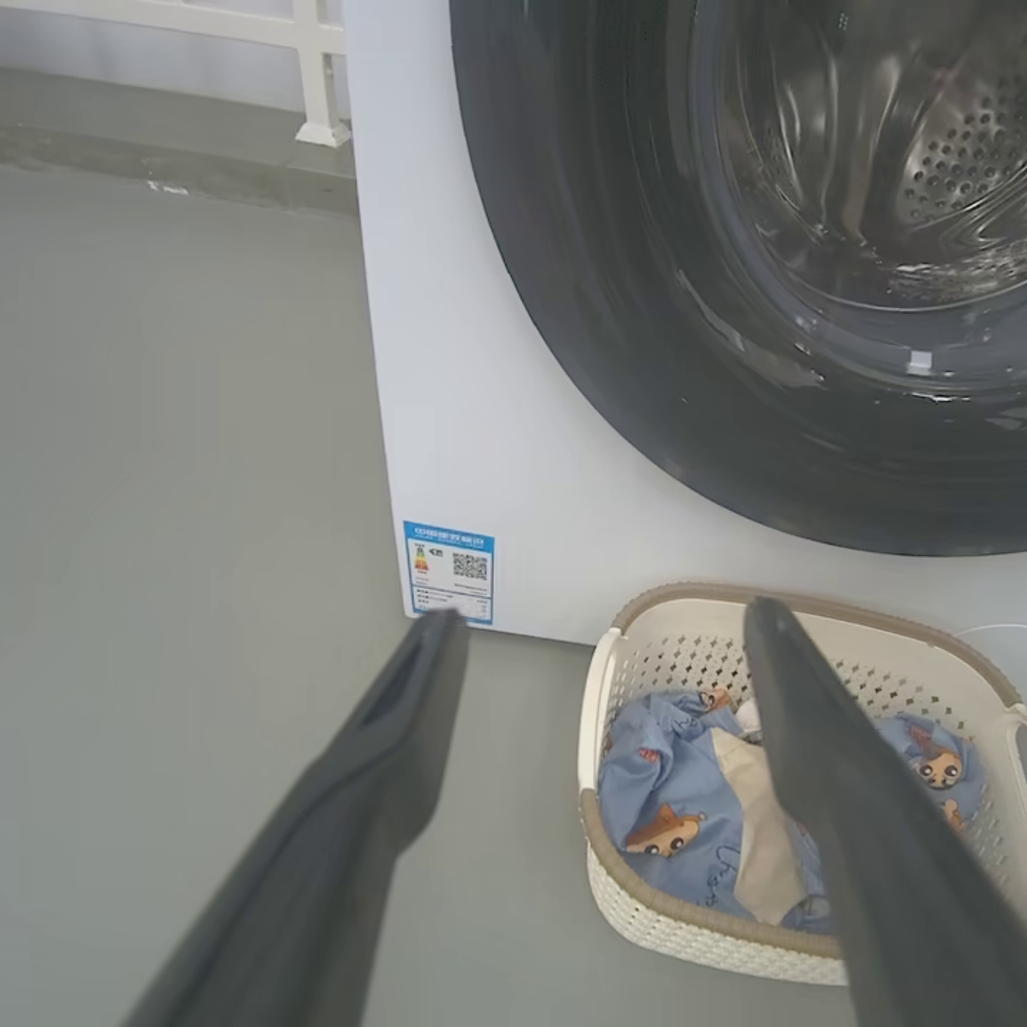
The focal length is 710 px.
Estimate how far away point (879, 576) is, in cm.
50.2
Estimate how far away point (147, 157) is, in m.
1.111
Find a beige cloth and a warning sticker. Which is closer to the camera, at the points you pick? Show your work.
Beige cloth: at (769, 886), depth ≈ 44.3 cm
Warning sticker: at (445, 554), depth ≈ 51.6 cm
Depths: 44.3 < 51.6
Closer: beige cloth
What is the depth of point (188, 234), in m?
1.033
